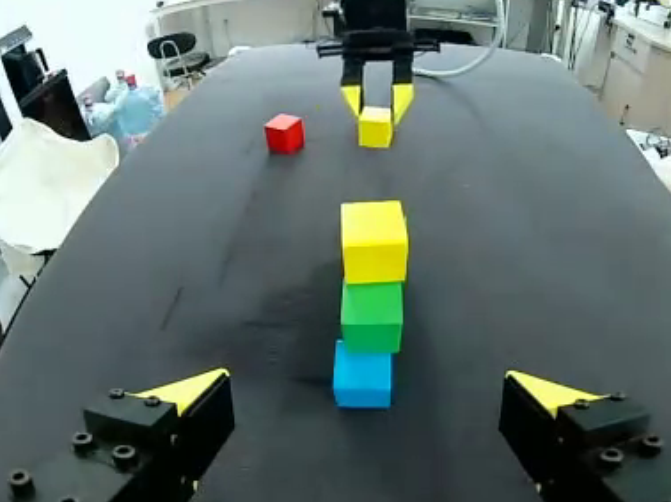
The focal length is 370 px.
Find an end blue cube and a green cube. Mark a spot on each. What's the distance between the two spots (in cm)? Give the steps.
End blue cube: at (361, 375), depth ≈ 18.8 cm
Green cube: at (370, 307), depth ≈ 18.6 cm
Offset in the image plane ≈ 3.7 cm
Depth offset = 18.8 - 18.6 = 0.2 cm
Total distance = √(offset in the image plane² + depth offset²) = √(3.7² + 0.2²) = 3.7 cm
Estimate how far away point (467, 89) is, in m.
0.510
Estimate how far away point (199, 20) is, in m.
2.689
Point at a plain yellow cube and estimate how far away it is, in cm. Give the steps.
Pixel: (373, 227)
Opposite edges: (374, 203), (374, 282)
Span in the image = 282 - 203 = 79 px
Real span ≈ 4.1 cm
Distance from the camera = focal length × real span / span in the image = 370 × 4.1 / 79 = 19.2 cm
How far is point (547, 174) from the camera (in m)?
0.359
